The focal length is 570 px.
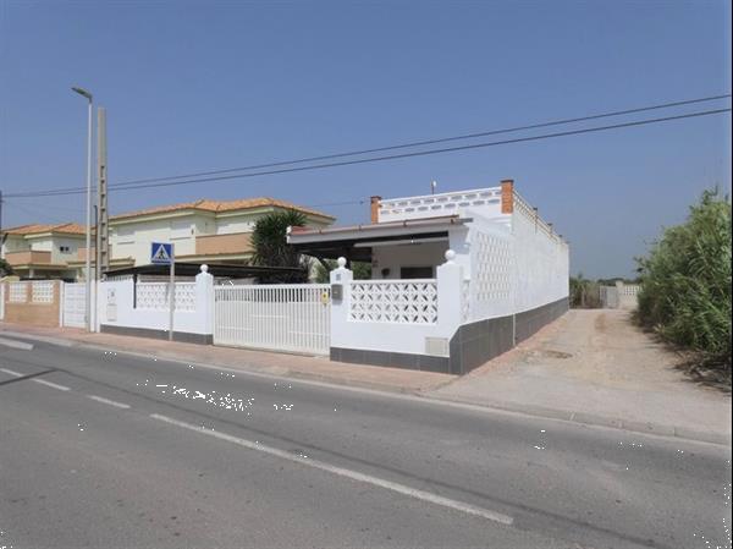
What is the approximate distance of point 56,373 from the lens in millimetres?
10578

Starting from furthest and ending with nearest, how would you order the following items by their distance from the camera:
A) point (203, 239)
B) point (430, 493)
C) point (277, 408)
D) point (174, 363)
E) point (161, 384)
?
point (203, 239) > point (174, 363) > point (161, 384) > point (277, 408) > point (430, 493)

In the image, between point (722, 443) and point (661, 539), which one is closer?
point (661, 539)

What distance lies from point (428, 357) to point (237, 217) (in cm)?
2708

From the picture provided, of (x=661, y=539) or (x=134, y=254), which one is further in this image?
(x=134, y=254)

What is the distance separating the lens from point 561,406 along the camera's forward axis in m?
7.84

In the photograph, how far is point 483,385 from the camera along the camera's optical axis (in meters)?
9.36

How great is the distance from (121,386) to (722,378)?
9.84 metres

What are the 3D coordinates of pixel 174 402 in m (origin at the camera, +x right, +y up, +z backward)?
(-2.68, -1.79, -7.93)

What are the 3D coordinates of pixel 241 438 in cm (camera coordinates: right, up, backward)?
(-135, -177, -614)

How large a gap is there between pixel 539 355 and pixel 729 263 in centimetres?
487

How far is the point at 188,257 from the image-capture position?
3462 cm

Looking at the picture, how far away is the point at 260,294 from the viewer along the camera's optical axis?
14.0 meters

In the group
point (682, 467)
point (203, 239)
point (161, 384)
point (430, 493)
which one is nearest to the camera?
point (430, 493)

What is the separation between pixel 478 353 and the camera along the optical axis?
11.3 m

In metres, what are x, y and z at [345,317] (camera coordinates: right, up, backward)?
(-0.45, -0.89, -11.88)

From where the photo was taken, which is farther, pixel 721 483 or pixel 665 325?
pixel 665 325

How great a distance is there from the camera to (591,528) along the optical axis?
397cm

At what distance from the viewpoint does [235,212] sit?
35406 millimetres

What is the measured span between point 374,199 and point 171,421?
12986 mm

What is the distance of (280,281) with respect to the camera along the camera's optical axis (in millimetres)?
24344

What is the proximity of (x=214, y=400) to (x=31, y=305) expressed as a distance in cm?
2025

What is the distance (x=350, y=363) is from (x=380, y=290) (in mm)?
1643
